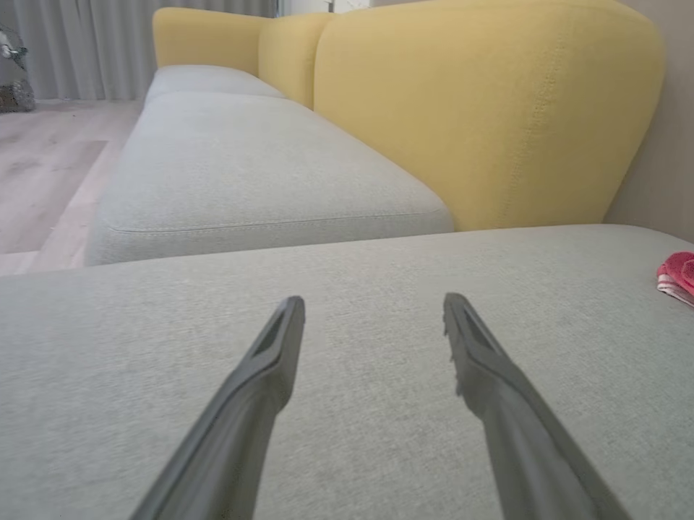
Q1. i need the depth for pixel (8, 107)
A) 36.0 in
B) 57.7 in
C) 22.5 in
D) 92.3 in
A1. D) 92.3 in

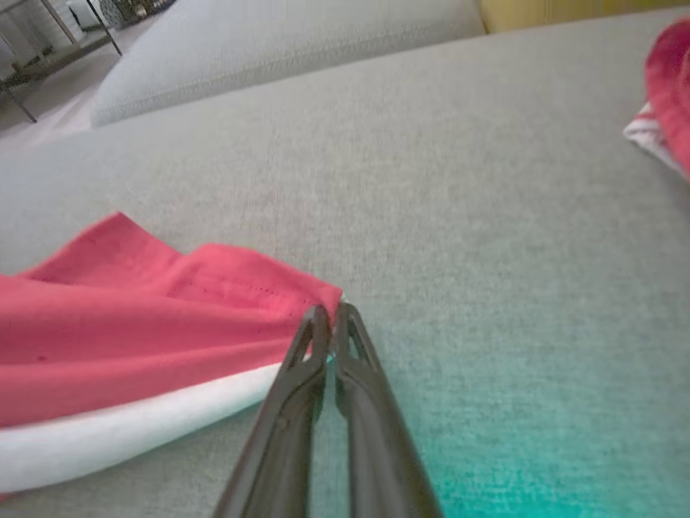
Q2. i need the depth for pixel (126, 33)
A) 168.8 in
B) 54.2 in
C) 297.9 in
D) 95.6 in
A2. D) 95.6 in

